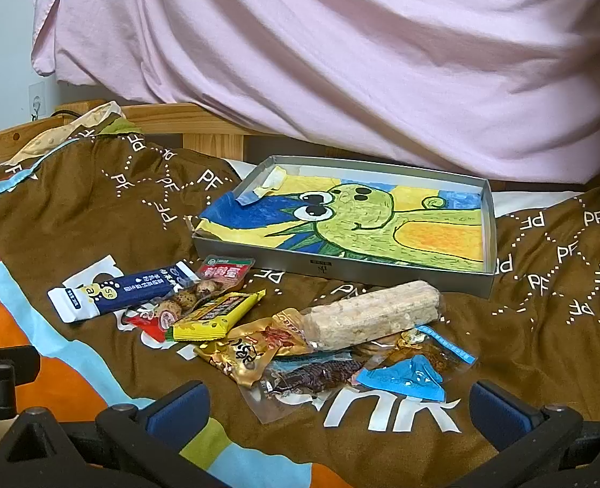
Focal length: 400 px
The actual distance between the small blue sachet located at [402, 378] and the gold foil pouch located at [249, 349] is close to 12.6 centimetres.
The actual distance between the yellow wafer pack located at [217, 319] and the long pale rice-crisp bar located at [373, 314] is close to 13.3 centimetres.
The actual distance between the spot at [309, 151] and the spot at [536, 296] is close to 43.8 centimetres.
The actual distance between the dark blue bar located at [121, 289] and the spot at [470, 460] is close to 35.0 centimetres.
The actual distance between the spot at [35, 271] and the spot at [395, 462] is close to 37.7 centimetres.
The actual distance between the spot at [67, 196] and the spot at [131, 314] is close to 20.4 centimetres.
